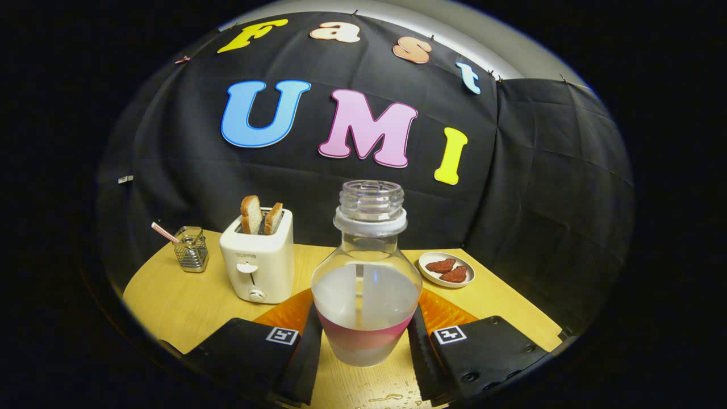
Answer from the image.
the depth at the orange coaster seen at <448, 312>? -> 89 mm
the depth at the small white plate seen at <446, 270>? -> 522 mm
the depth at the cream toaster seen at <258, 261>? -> 243 mm
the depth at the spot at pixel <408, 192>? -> 749 mm
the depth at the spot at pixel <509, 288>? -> 435 mm
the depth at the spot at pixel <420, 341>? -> 67 mm
